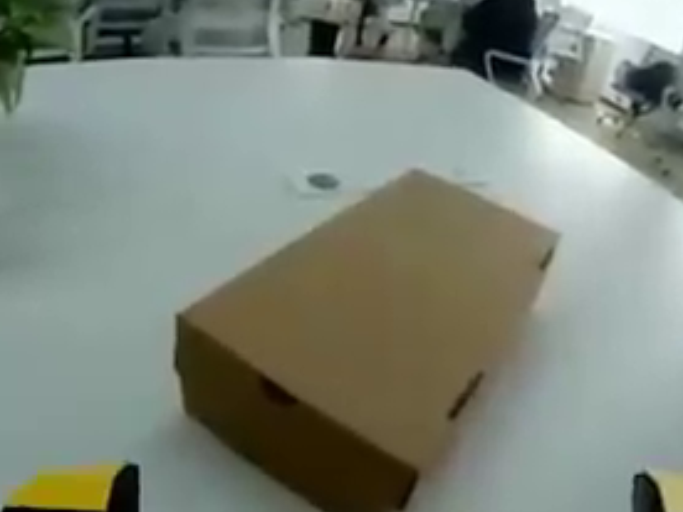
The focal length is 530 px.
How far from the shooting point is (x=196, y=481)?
293mm

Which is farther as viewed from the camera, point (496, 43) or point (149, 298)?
point (496, 43)

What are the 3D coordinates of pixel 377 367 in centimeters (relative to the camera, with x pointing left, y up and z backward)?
(-1.9, -5.9, -27.7)

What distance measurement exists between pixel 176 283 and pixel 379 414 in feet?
0.842

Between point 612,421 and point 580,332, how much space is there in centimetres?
11.5

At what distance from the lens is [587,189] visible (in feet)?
2.598

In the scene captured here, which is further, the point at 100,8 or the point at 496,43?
the point at 496,43

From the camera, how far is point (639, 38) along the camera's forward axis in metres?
4.314

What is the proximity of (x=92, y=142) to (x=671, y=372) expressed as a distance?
743 millimetres

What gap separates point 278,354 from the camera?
0.893 ft

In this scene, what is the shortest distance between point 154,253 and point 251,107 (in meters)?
0.427

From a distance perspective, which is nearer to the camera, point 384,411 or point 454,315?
point 384,411

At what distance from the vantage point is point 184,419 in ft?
1.082

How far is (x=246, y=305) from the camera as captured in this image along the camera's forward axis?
11.81 inches

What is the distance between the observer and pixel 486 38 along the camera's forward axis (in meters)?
3.024

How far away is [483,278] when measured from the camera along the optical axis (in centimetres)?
36.1

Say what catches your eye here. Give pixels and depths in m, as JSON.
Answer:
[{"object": "brown box", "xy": [367, 335], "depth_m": 0.296}]

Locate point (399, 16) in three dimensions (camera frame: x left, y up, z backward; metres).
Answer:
(-0.510, 2.207, -4.466)
